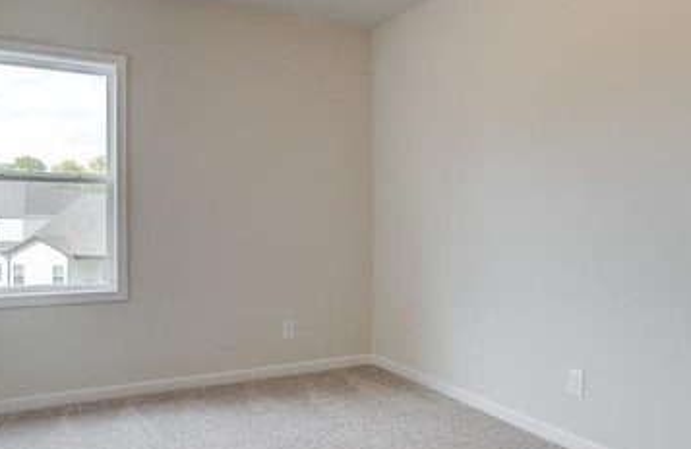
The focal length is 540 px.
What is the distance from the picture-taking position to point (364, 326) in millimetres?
4371

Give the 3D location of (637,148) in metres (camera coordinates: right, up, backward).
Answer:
(1.31, 0.34, -2.50)

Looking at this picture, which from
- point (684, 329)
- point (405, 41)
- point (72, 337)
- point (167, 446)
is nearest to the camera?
point (684, 329)

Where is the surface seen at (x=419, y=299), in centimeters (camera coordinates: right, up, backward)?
(52, -53, -389)

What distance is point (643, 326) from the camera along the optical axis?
248cm

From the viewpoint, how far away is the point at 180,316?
366 centimetres

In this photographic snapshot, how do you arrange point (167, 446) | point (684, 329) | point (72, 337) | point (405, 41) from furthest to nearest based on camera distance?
point (405, 41) > point (72, 337) > point (167, 446) > point (684, 329)

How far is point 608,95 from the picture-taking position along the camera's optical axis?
262cm

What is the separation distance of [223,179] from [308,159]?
68cm

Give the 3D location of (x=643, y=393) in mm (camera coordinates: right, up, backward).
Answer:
(1329, -758, -2470)

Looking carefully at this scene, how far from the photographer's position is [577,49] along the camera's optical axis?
2767 mm

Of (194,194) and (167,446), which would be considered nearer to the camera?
(167,446)

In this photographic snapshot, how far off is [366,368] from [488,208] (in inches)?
66.4

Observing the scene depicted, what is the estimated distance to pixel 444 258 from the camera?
3651 millimetres

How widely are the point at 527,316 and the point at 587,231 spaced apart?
1.99 ft

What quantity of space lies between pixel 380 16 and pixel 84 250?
8.77 feet

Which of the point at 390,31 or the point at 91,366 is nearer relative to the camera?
the point at 91,366

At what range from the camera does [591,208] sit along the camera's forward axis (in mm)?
2696

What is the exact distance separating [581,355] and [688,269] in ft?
2.24

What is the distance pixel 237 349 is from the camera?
3.86 meters

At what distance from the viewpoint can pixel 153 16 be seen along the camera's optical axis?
355 centimetres

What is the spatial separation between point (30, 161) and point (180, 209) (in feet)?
3.10

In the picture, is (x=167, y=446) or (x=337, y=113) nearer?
(x=167, y=446)
